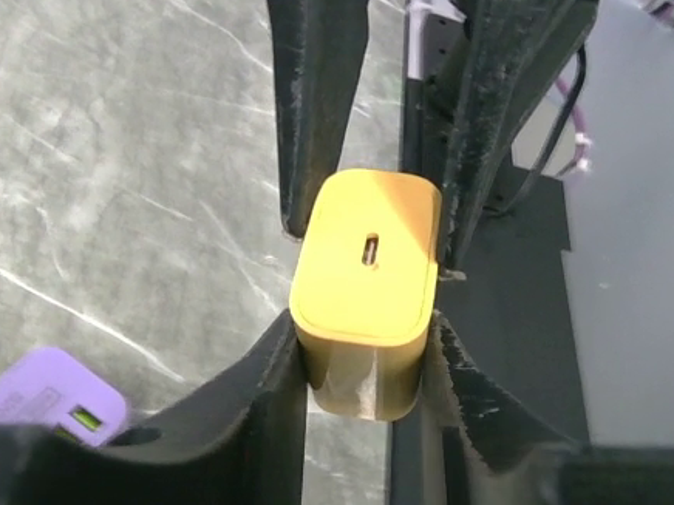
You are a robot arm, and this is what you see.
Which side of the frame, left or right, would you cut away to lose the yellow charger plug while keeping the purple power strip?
right
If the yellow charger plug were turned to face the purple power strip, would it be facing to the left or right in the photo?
left
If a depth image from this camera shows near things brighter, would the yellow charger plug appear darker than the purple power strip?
no
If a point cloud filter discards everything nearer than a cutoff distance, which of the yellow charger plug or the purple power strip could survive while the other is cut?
the purple power strip
